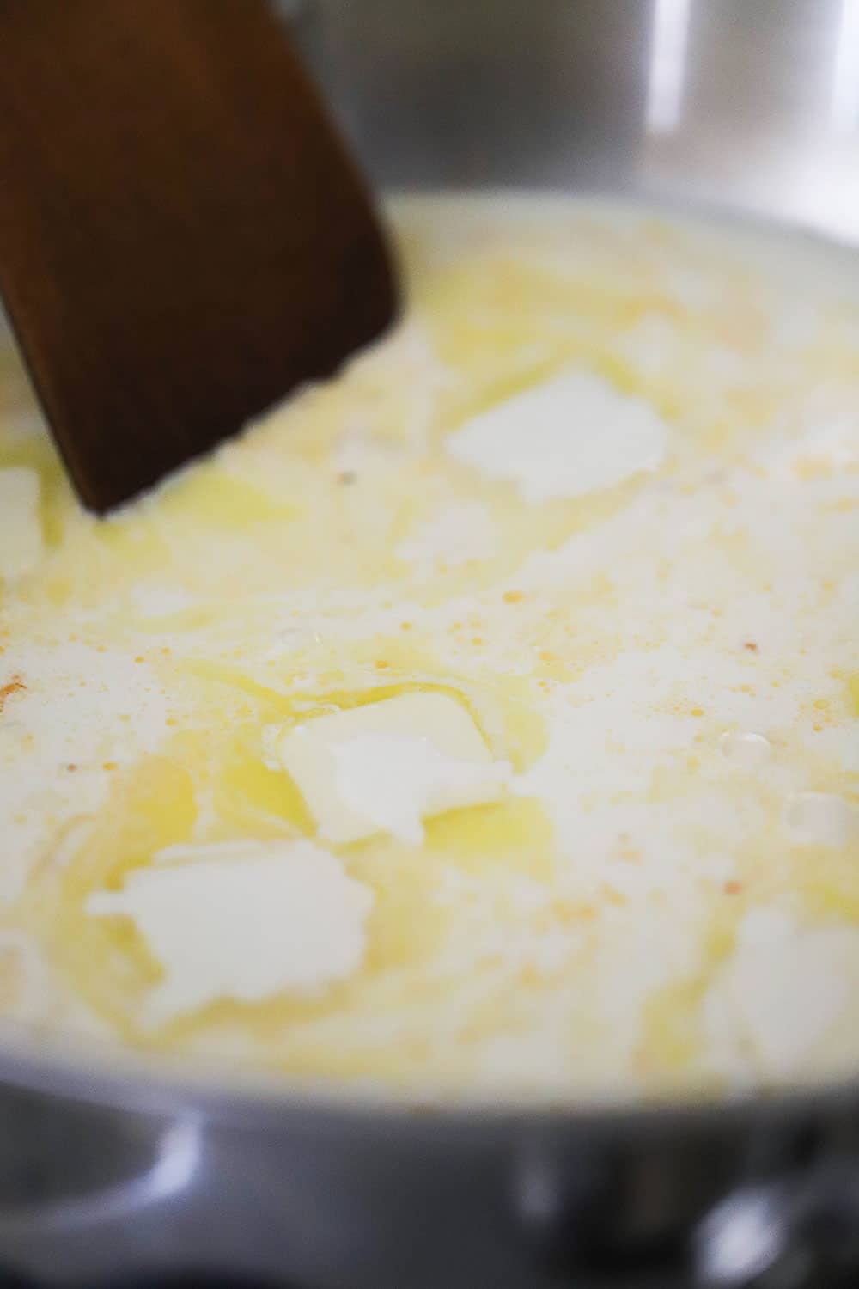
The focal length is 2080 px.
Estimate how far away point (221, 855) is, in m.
0.26
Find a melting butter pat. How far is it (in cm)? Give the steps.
Pixel: (241, 920)
Endpoints: (89, 913), (368, 913)
Size in pixels = 368 − 89 = 279 px
Actual size ≈ 3.4 cm
Distance from the camera = focal length × actual size ÷ size in pixels = 2080 × 3.4 ÷ 279 = 25.3 cm
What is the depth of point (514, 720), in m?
0.28
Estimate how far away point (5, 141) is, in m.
0.31
